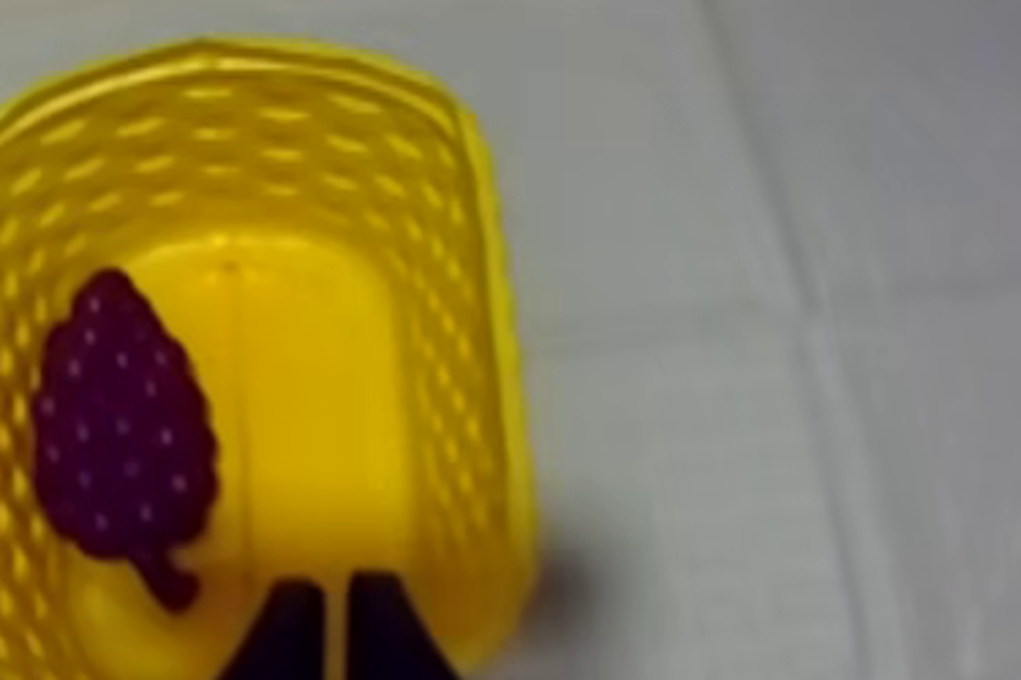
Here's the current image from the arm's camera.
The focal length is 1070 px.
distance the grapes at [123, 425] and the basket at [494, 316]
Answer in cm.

Looks like 12.8 cm.

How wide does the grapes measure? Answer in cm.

Probably around 6.2 cm.

